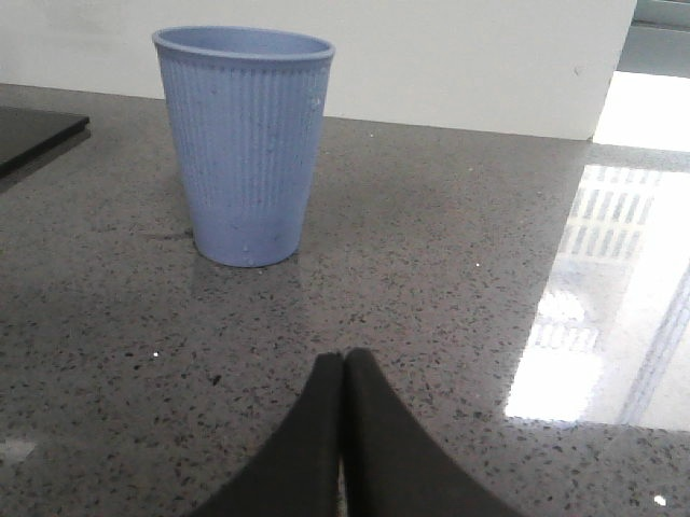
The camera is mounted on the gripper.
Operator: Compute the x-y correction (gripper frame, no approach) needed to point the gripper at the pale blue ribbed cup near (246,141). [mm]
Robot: In the end effector's frame, pointing the fingers straight at the pale blue ribbed cup near (246,141) calls for a shift of 44 mm to the left and 33 mm up.
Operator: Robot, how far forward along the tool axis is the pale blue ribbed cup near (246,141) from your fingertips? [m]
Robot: In the pointing direction, the distance still to close between the jaws and the pale blue ribbed cup near (246,141) is 0.136 m.
